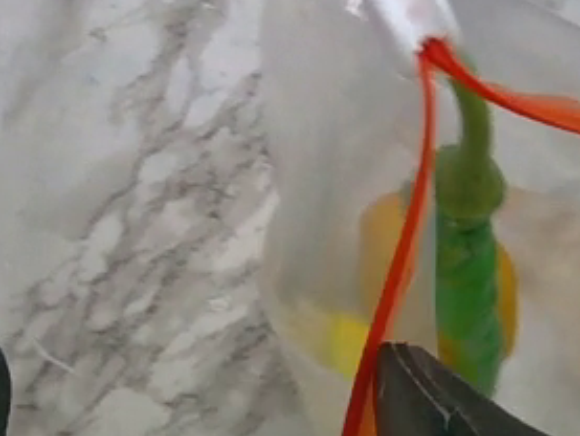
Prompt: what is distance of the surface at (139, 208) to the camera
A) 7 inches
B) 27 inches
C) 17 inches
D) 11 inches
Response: C)

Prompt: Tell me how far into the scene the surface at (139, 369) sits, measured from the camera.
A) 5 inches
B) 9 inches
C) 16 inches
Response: C)

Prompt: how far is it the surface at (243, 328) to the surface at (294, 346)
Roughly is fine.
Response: 1 inch.

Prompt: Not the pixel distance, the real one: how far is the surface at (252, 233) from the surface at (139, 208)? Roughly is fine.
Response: 2 inches.

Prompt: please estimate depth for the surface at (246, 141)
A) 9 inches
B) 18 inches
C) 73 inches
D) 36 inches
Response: B)

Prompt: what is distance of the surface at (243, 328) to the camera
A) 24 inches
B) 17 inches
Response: B)

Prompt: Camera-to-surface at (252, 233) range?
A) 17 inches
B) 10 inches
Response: A)

